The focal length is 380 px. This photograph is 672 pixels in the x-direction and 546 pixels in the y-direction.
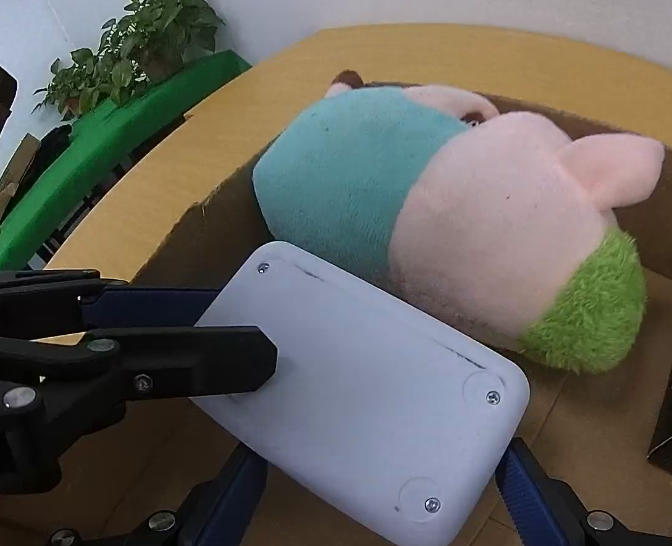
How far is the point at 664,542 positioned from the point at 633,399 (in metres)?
0.095

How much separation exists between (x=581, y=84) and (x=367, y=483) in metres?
0.433

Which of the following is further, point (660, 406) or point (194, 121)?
point (194, 121)

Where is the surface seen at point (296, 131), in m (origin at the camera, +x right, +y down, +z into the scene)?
(-0.017, -0.059, 0.150)

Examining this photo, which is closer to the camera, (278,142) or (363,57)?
(278,142)

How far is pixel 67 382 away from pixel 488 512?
5.67 inches

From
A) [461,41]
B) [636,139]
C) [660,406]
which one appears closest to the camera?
[636,139]

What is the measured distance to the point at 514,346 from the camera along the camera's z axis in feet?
0.387

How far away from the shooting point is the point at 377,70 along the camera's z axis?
0.436 m

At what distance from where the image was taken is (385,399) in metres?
0.096

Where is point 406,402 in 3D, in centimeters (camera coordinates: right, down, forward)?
(1.8, 3.4, 9.5)

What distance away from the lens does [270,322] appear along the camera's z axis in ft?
0.381

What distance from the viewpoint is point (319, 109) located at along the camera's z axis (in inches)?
5.81

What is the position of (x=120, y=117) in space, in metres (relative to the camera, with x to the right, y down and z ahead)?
(-0.601, -0.456, 0.877)

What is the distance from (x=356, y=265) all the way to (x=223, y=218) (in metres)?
0.073

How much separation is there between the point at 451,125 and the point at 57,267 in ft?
1.578

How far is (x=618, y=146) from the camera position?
0.314 ft

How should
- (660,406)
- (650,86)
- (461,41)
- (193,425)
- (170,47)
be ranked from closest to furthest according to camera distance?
(660,406) → (193,425) → (650,86) → (461,41) → (170,47)

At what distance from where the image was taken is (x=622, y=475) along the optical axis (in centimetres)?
10.3

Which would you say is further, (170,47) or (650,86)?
(170,47)

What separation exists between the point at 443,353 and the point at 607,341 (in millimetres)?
53

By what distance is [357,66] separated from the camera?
46.6 centimetres

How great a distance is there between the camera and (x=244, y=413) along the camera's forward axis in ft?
0.336
